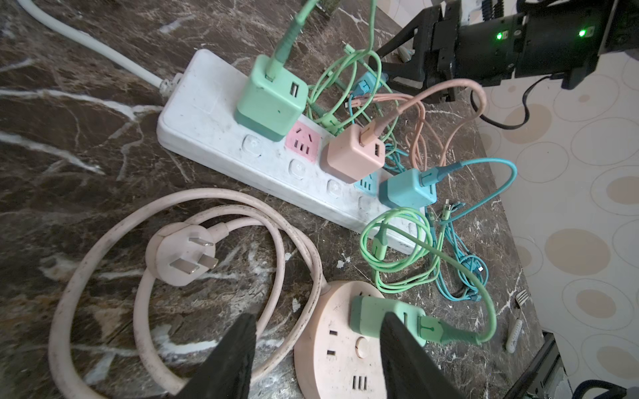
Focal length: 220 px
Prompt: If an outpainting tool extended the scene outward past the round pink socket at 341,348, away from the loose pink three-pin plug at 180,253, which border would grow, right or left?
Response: right

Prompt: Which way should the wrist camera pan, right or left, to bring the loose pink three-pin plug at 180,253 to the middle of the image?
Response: left

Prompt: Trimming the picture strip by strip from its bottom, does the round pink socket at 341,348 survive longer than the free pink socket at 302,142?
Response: no

